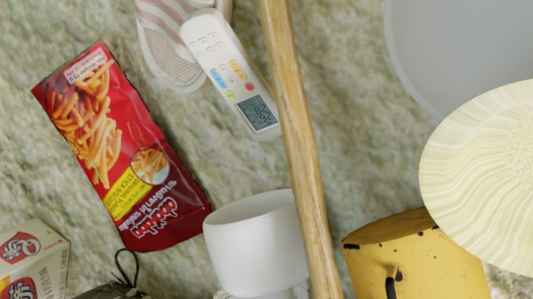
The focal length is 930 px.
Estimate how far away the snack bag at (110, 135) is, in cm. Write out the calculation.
Edge pixels: (65, 64), (182, 242)
Real span ≈ 21.2 cm
Apparent span = √((182 − 65)² + (242 − 64)²) = 213 px
Distance = focal length × real span / apparent span = 930 × 21.2 / 213 = 92.6 cm
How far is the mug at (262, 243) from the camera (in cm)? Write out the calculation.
Edge pixels: (243, 197), (268, 294)
Real span ≈ 8.6 cm
Apparent span = √((268 − 243)² + (294 − 197)²) = 100 px
Distance = focal length × real span / apparent span = 930 × 8.6 / 100 = 80.0 cm
